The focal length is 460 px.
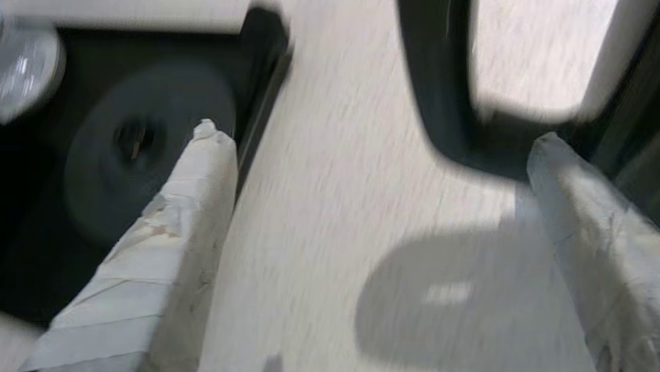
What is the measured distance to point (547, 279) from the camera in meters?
0.224

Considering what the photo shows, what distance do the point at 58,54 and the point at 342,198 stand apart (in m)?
0.309

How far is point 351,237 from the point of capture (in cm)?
26.9

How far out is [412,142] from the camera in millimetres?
282

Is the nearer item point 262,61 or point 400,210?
point 400,210

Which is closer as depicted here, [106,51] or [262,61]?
[262,61]

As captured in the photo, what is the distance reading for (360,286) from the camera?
0.255 metres

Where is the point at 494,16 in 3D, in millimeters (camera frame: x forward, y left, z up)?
(303, -113, 116)

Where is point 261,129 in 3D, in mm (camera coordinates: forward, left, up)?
(319, 48, 39)

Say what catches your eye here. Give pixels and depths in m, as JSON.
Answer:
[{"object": "handle", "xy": [436, 67], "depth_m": 0.112}]

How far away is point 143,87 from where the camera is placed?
0.359m

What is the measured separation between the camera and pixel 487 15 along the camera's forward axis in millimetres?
305

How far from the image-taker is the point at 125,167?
1.036ft

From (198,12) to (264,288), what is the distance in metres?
0.265

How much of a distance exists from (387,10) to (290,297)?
0.220 m

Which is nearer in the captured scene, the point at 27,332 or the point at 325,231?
the point at 325,231

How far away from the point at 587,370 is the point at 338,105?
21.2 cm

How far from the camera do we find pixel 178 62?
1.231 ft
